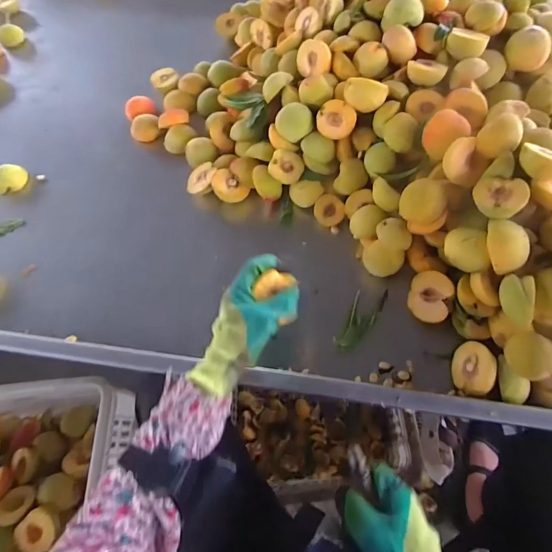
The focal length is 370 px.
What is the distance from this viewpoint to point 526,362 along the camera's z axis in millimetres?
422

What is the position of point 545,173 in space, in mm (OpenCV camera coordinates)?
(335, -127, 412)

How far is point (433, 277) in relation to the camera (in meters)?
0.51

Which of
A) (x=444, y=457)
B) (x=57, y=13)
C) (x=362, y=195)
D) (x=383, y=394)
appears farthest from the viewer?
(x=57, y=13)

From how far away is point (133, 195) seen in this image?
0.74 meters

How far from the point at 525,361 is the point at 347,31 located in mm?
612

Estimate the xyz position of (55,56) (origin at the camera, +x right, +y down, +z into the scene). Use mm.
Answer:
(-570, -579, 988)

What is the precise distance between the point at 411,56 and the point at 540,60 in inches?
8.35

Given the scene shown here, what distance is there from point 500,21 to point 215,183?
54.9 centimetres

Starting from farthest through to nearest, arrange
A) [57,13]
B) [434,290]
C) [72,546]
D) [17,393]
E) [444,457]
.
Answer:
[57,13] > [17,393] > [444,457] > [434,290] > [72,546]

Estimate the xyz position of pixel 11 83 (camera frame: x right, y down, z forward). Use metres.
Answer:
(-0.633, -0.470, 0.932)

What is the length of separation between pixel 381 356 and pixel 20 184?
755mm

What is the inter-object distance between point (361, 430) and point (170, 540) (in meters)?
0.50

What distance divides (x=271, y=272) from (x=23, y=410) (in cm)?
75.5

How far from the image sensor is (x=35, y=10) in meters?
1.09

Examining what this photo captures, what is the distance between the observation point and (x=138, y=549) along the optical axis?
0.35 metres

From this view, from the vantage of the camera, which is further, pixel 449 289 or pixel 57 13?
pixel 57 13

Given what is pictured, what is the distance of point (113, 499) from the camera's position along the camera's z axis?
1.181 ft

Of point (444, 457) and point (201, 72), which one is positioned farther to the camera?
point (201, 72)

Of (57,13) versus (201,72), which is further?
(57,13)

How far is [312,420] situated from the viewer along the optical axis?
2.707 ft

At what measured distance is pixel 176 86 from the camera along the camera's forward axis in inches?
31.23

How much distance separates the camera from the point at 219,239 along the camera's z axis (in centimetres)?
71.0
